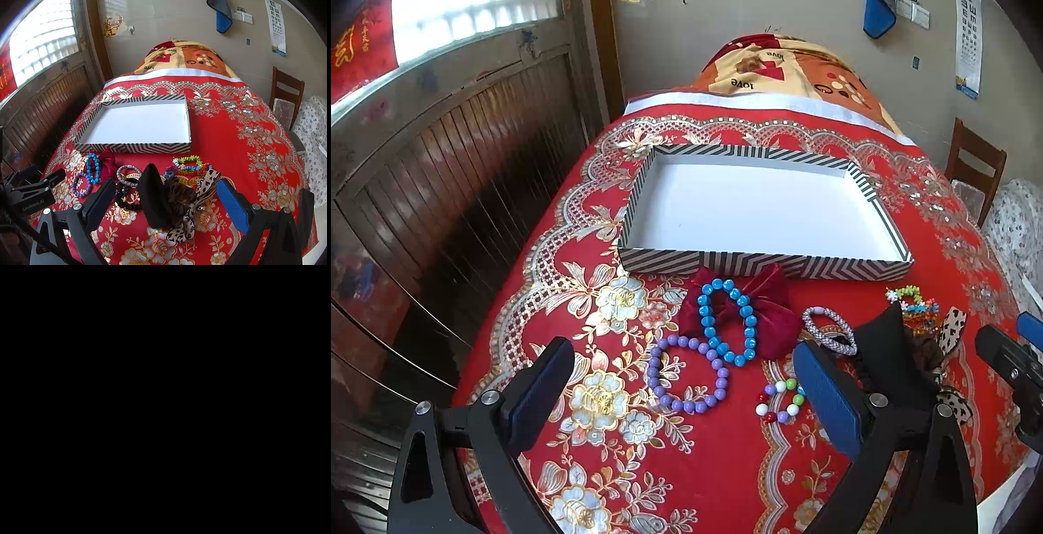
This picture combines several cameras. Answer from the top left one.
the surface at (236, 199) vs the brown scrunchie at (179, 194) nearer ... the surface at (236, 199)
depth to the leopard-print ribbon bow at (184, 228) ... 5.6 inches
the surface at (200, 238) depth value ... 6.4 inches
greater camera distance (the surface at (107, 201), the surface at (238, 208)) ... the surface at (107, 201)
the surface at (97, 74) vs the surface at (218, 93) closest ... the surface at (218, 93)
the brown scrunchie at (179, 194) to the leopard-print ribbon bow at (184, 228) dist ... 2.6 inches
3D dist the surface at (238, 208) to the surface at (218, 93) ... 19.3 inches
